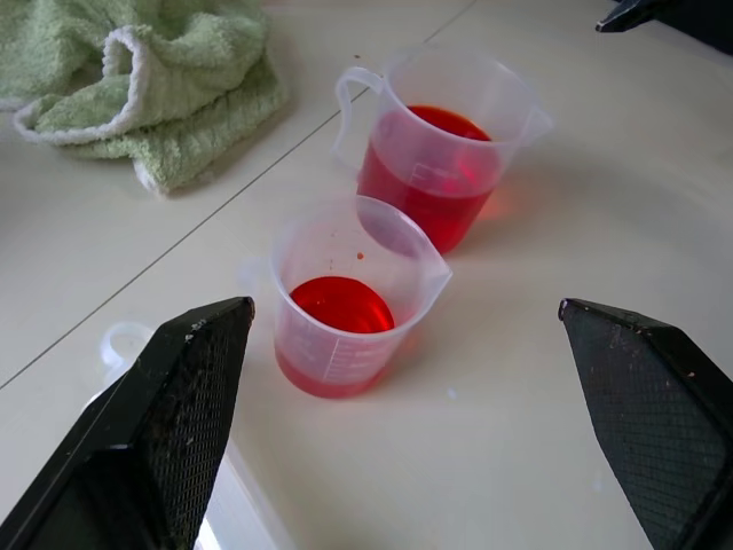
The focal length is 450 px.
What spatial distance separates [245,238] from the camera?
0.971 ft

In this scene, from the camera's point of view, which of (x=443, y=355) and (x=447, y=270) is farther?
(x=443, y=355)

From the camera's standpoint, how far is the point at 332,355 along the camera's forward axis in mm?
209

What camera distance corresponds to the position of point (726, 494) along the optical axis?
0.186 feet

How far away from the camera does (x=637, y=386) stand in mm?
73

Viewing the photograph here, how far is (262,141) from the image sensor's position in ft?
1.144

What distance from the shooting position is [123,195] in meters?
0.296

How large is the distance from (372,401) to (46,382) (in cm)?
16.6

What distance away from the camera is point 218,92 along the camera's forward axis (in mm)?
334

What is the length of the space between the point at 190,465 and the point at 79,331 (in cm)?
21.5

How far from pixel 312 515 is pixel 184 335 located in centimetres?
17.2

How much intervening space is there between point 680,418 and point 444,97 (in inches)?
10.98

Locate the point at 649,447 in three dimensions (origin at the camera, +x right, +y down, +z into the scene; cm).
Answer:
(4.5, 2.7, 7.0)

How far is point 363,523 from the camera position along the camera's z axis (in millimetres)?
213

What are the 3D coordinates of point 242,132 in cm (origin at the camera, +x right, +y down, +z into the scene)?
(-9.1, -10.9, 33.7)

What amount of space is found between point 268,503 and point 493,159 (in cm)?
21.1

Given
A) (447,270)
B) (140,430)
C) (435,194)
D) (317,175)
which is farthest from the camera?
(317,175)

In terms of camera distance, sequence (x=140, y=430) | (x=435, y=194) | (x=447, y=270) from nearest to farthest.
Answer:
(x=140, y=430) → (x=447, y=270) → (x=435, y=194)

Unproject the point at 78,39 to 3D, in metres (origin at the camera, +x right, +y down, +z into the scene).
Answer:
(-0.201, -0.169, 0.315)

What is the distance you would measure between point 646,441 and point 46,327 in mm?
272

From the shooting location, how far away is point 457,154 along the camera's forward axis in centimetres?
24.1

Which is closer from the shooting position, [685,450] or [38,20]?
[685,450]

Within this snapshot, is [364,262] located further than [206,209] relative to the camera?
No
